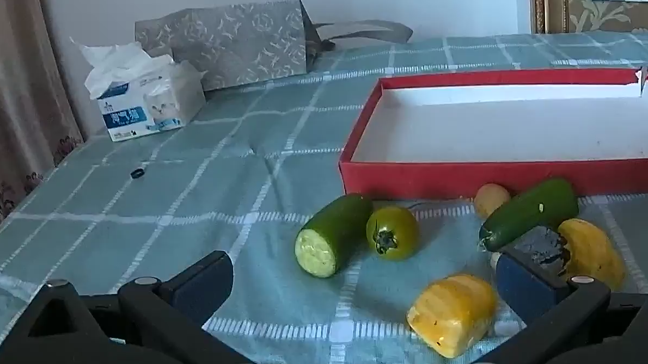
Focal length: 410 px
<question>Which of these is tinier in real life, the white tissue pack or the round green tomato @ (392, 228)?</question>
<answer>the round green tomato</answer>
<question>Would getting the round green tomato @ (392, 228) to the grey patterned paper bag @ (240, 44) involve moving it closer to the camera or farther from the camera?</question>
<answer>farther</answer>
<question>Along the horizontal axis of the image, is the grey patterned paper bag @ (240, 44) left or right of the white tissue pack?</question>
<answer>right</answer>
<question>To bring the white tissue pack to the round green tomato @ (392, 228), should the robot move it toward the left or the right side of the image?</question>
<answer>right</answer>
